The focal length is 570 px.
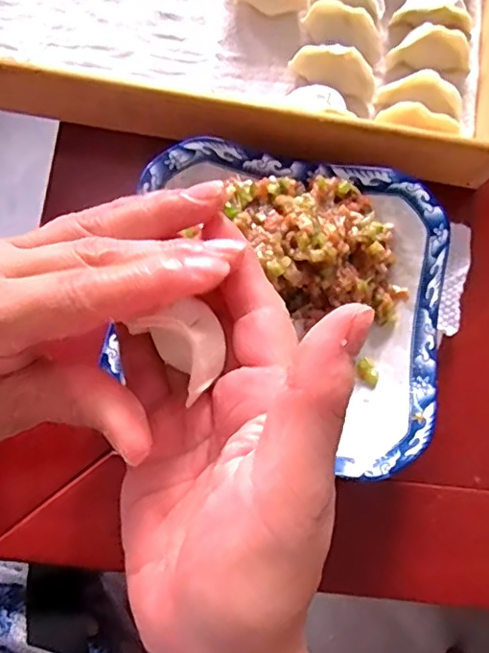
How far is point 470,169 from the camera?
0.365m

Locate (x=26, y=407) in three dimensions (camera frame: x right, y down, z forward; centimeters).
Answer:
(-7.9, 2.9, 20.4)

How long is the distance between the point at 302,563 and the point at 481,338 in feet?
0.826

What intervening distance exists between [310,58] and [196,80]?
0.077 m

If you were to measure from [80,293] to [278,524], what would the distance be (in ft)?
0.311

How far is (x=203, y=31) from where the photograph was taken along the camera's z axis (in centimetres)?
40.0

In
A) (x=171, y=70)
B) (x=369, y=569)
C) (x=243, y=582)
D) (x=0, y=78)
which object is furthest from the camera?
(x=171, y=70)

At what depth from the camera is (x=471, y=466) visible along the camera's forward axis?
1.126ft

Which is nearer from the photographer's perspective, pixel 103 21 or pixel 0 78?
pixel 0 78

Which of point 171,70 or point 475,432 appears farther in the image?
point 171,70

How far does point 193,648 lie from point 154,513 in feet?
0.153

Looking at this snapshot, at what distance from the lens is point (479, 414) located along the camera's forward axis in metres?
0.350

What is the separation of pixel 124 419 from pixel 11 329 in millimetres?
47

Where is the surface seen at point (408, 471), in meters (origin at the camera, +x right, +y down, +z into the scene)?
(0.098, 0.086, 0.337)

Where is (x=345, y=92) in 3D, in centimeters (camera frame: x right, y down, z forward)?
(6.7, -15.6, 38.7)

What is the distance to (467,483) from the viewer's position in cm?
34.0

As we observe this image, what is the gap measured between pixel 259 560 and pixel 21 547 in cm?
21.4

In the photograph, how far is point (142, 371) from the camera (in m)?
0.225

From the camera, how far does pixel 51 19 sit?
0.400m

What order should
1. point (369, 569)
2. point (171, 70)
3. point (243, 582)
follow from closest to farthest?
point (243, 582)
point (369, 569)
point (171, 70)

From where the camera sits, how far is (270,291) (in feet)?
0.716

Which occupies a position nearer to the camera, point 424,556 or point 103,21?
point 424,556

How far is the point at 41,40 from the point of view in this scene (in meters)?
0.395
